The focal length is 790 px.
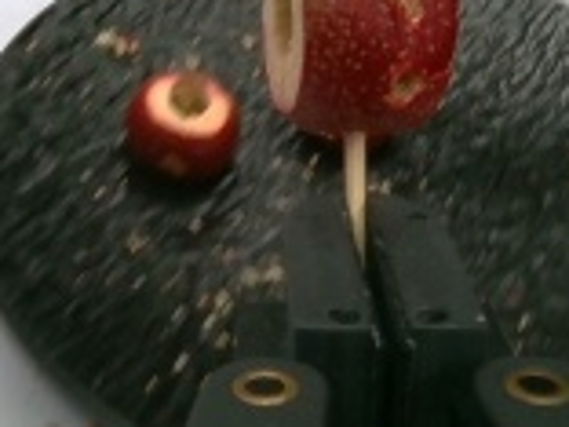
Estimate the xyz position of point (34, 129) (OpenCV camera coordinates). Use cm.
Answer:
(-6.4, -2.2, 20.3)

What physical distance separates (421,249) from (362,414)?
0.065 ft

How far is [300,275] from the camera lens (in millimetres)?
82

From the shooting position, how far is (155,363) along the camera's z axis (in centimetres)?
16.4

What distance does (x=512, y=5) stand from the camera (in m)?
0.27

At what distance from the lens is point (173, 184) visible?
20.8cm

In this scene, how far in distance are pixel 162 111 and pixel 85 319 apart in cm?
5.9

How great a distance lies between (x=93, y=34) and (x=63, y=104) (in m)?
0.03

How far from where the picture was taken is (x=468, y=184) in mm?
225

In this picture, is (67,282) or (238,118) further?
(238,118)

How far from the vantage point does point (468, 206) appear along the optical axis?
0.718ft

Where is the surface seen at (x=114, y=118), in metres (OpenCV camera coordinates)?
(-0.047, -0.026, 0.217)

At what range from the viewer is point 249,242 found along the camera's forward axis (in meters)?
0.20

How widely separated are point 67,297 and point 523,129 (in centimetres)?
14.6

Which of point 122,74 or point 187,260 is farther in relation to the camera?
point 122,74

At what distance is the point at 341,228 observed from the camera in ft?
0.30

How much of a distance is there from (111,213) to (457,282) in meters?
0.13

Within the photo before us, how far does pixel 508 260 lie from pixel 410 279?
13.4cm

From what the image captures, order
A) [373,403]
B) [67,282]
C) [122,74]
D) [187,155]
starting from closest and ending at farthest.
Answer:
[373,403], [67,282], [187,155], [122,74]

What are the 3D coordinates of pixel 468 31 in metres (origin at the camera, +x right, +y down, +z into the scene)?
(0.061, -0.061, 0.265)

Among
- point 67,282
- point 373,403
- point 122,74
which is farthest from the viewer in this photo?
point 122,74

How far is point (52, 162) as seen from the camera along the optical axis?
0.20 m
